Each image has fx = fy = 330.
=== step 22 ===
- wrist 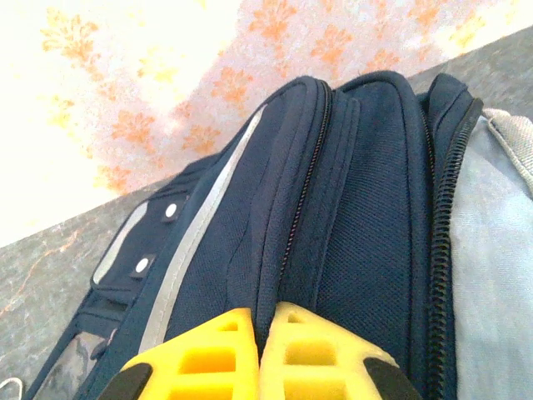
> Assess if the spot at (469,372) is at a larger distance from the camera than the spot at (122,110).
No.
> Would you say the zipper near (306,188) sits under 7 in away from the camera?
Yes.
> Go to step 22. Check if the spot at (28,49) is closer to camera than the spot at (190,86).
Yes.
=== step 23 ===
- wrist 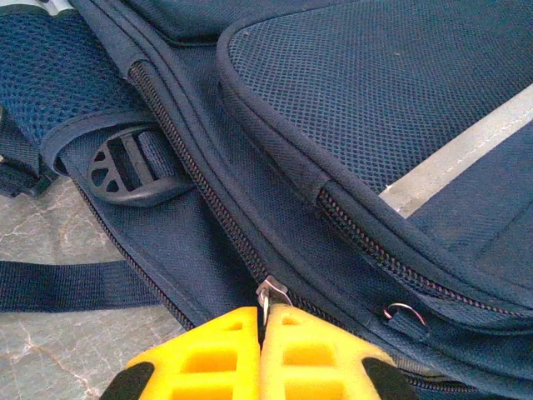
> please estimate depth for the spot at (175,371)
About 2.4 in.
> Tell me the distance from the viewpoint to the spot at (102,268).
6.9 in.
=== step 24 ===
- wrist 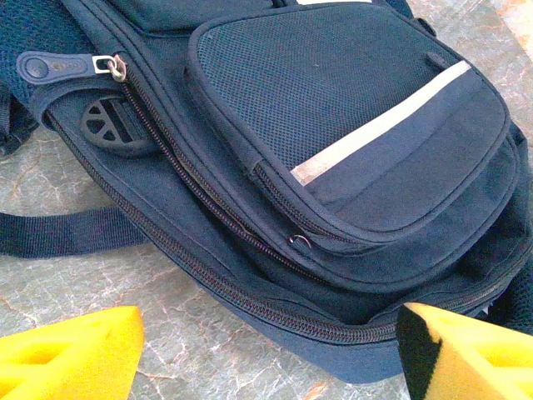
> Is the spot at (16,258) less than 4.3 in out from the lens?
No.
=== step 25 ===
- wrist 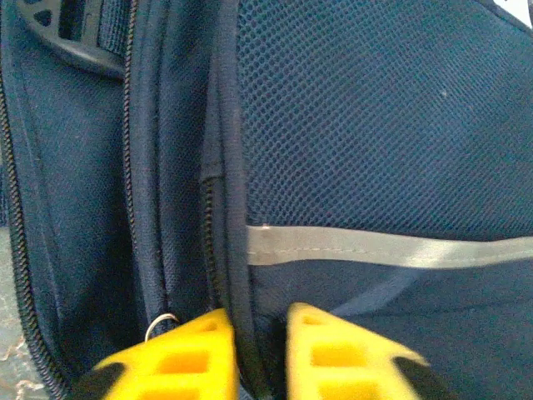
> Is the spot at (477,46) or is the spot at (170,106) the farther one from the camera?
That's the spot at (477,46).
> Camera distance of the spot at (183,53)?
That's 3.7 in.
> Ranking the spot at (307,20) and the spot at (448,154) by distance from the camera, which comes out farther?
The spot at (448,154), by depth.
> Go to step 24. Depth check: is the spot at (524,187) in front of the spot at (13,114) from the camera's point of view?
No.
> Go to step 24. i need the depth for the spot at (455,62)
10.3 in or so.
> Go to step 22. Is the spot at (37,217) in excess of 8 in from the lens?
Yes.
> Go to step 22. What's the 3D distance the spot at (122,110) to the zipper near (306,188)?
Roughly 14.7 in.
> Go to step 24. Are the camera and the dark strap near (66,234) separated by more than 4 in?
Yes.
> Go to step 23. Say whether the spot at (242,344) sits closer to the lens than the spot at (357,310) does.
Yes.
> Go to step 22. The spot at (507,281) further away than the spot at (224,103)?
No.
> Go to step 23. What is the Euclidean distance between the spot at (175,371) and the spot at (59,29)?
roughly 5.9 in
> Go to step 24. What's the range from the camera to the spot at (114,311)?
It's about 3.4 in away.
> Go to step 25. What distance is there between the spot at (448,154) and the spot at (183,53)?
Estimated: 3.8 in.
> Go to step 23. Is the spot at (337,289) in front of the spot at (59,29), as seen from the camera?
Yes.
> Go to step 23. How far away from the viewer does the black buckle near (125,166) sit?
I'd estimate 4.9 in.
